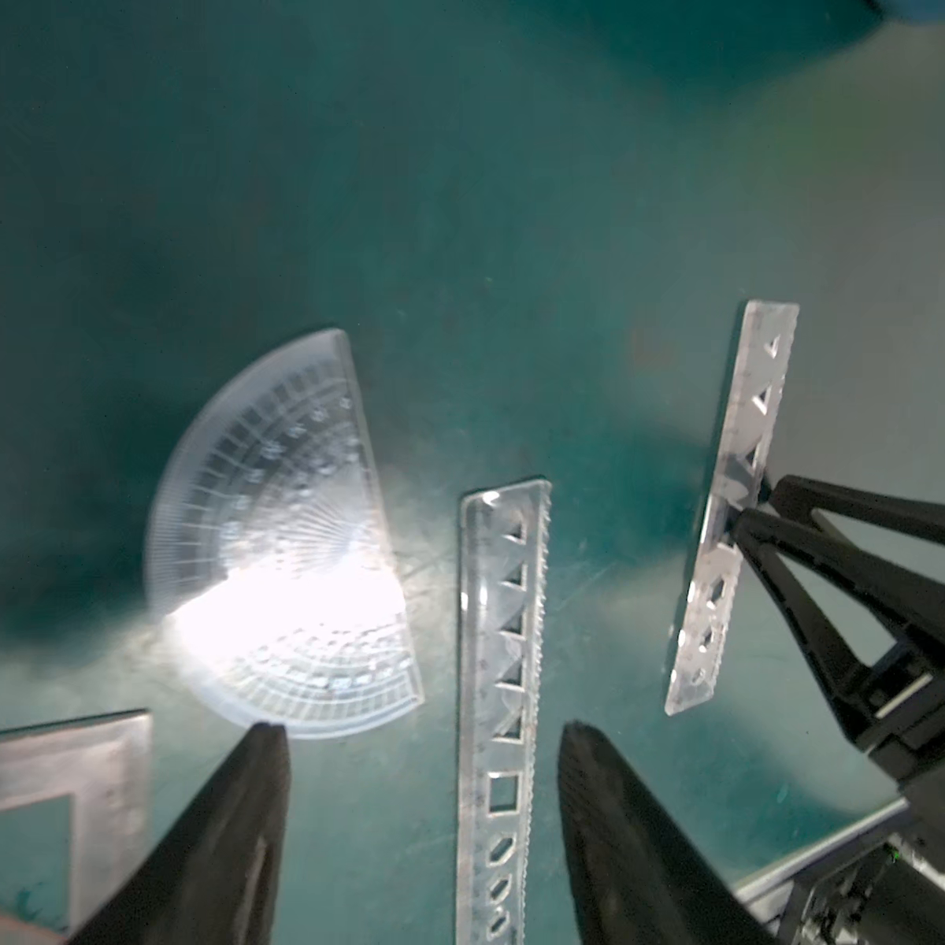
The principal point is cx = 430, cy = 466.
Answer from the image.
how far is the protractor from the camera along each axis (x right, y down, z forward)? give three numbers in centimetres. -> (-3.4, 1.8, 12.6)
